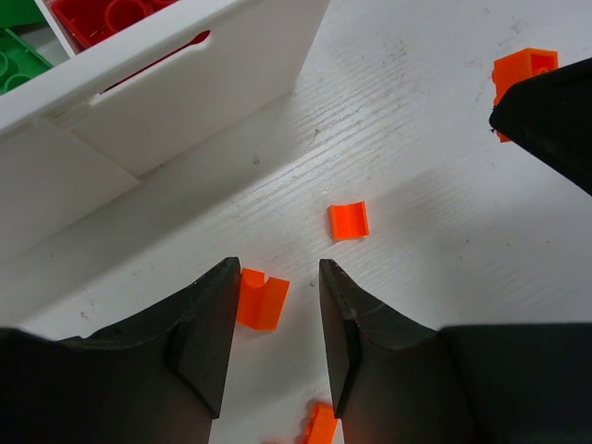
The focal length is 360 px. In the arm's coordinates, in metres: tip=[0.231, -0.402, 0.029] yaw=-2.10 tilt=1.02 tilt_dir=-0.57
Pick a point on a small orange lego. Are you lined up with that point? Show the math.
Small orange lego: pixel (259, 298)
Where the gripper would land if lowered straight down: (282, 267)
Offset right in the image ≈ -0.011 m
Offset up in the image ≈ -0.013 m
Image right, in the arm's axes = (cos(yaw), sin(yaw)) = (cos(-2.10), sin(-2.10)) = (-0.505, -0.863)
Image up, in the arm's axes = (-sin(yaw), cos(yaw)) = (0.863, -0.505)
Move = offset right × image right + offset up × image up = -0.011 × (-0.505, -0.863) + (-0.013) × (0.863, -0.505) = (-0.006, 0.016) m
Target = tip + move = (0.231, -0.402) + (-0.006, 0.016) = (0.225, -0.386) m
Distance to move = √((-0.006)² + 0.016²) = 0.017 m
Lined up (within 0.02 m)? 0.017 < 0.02, so yes
